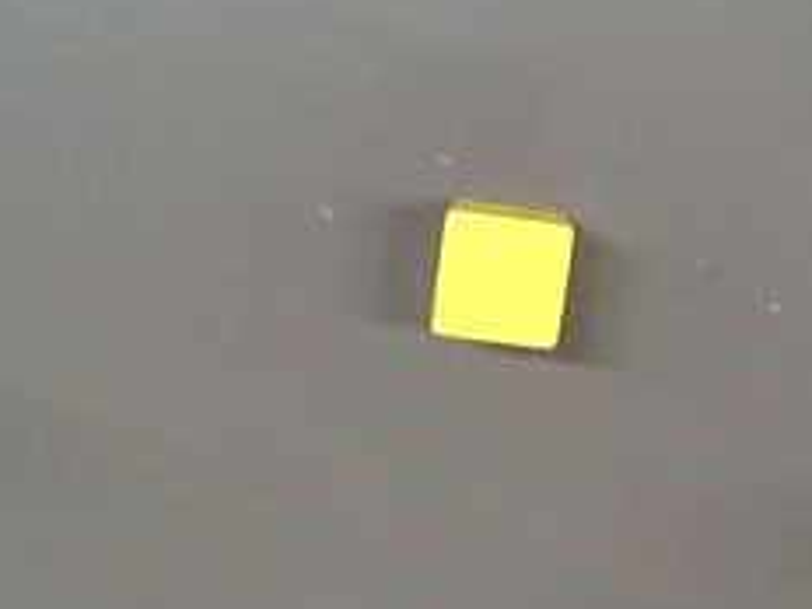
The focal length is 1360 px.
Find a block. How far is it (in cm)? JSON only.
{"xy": [505, 260], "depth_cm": 52.1}
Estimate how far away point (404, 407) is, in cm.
58.5
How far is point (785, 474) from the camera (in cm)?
58.4
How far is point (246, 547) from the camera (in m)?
0.60
